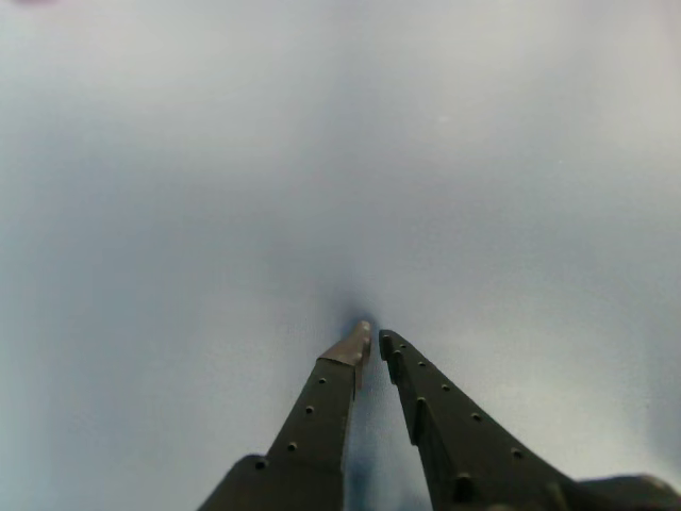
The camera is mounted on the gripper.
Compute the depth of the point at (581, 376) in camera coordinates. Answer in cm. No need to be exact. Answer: 13
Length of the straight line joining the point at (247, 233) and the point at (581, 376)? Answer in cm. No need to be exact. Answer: 18
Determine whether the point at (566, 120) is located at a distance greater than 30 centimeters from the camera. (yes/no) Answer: no
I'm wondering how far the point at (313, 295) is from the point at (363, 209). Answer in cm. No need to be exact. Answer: 5
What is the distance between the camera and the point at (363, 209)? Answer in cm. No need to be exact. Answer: 12
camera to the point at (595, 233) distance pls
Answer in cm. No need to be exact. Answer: 12
